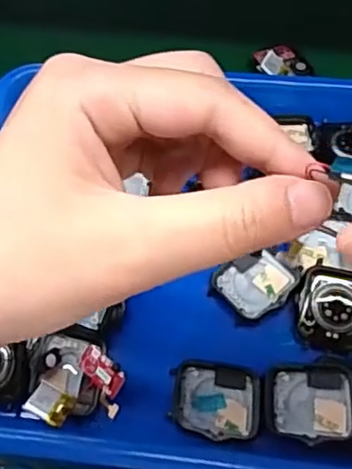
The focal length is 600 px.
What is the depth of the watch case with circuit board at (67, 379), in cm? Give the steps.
Opposite edges: (30, 379), (125, 379)
Physical size ≈ 4.9 cm
Size in pixels = 125 - 30 = 95 px
Depth = focal length * physical size / size in pixels = 600 * 4.9 / 95 = 30.9 cm
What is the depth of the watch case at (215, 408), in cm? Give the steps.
Opposite edges: (172, 404), (260, 404)
Physical size ≈ 4.5 cm
Size in pixels = 260 - 172 = 88 px
Depth = focal length * physical size / size in pixels = 600 * 4.5 / 88 = 30.7 cm
